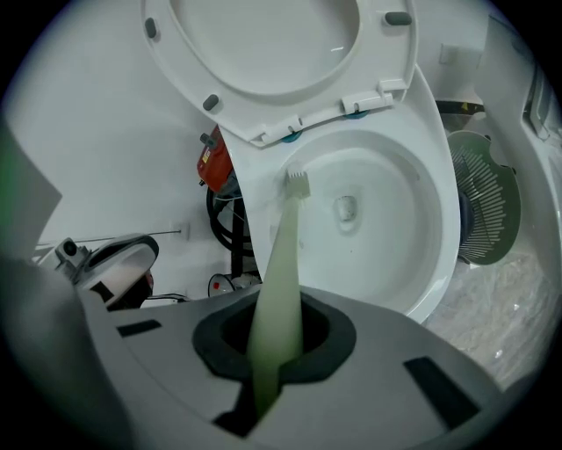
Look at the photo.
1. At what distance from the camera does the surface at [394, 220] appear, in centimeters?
23.5 centimeters
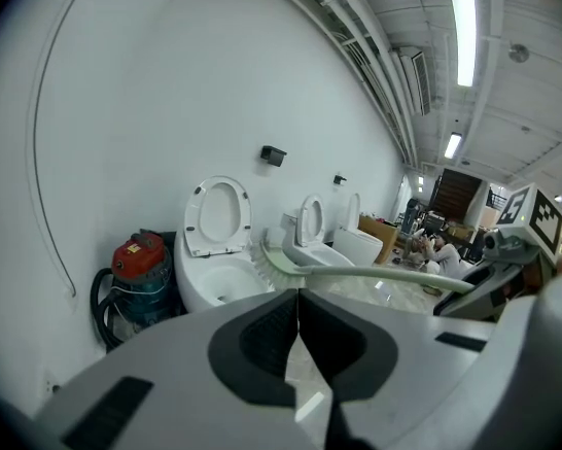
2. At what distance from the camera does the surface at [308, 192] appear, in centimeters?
168.6 centimeters
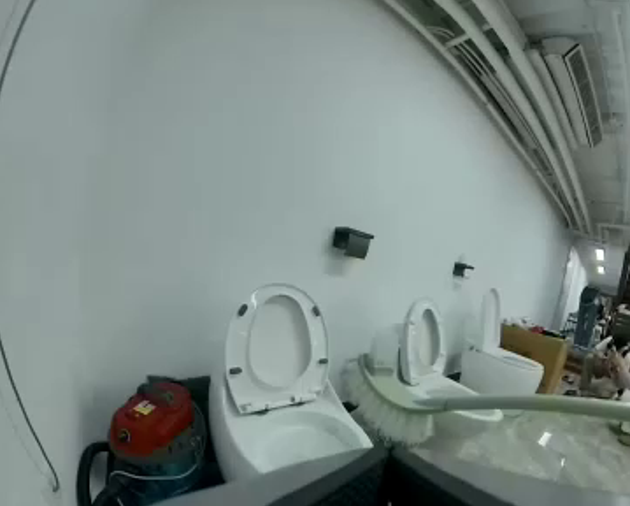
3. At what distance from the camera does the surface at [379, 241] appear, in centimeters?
151.0 centimeters
